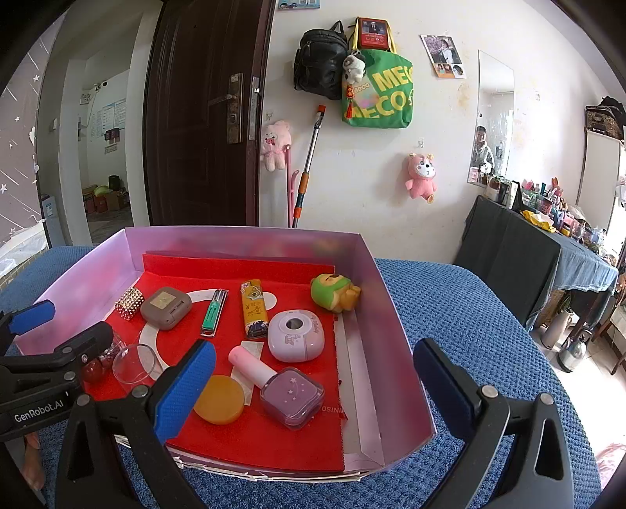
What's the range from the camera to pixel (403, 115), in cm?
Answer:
84.6 cm
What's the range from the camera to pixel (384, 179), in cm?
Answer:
111.1 cm
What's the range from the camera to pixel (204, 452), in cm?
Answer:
11.1 cm
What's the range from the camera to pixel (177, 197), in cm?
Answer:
97.7 cm
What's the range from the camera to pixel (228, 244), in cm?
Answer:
26.4 cm
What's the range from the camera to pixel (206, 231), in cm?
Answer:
25.6 cm
